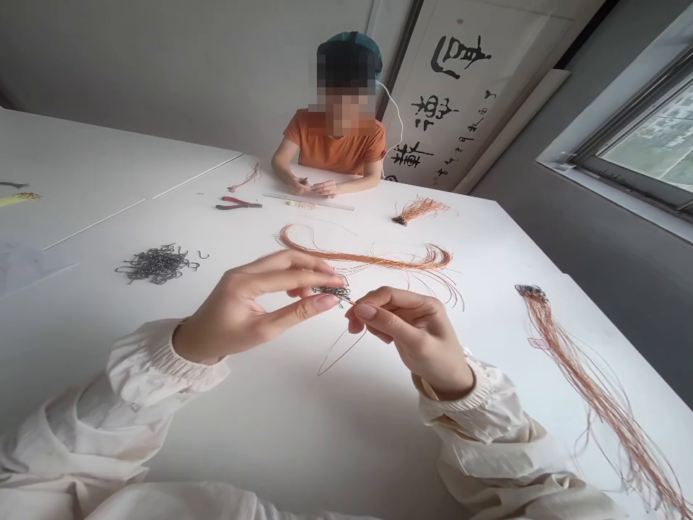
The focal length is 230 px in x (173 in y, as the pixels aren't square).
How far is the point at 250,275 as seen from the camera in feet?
0.52

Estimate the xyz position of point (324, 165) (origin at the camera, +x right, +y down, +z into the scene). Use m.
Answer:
(-0.098, -0.534, 0.966)

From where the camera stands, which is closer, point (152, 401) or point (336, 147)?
point (152, 401)

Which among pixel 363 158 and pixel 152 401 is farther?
pixel 363 158

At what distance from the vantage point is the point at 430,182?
1865mm

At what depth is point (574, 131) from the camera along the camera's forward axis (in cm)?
110.3

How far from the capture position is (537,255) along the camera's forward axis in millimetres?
775

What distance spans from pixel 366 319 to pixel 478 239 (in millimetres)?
726

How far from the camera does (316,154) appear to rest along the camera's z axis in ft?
3.00

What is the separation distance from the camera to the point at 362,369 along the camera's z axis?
1.096ft

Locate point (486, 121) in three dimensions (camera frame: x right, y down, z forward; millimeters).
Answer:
(836, -1103, 1418)

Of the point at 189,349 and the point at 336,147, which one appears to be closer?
the point at 189,349

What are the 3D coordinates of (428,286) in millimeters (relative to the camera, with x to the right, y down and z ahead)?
(186, 82, 535)

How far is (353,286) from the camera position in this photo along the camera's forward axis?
1.566ft

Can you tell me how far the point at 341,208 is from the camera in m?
0.76

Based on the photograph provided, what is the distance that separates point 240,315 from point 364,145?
0.95 meters

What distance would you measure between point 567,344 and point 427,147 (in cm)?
174.0

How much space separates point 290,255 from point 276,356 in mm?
230

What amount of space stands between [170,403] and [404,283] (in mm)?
451

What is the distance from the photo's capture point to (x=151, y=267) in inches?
16.33

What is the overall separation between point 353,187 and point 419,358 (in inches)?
31.97
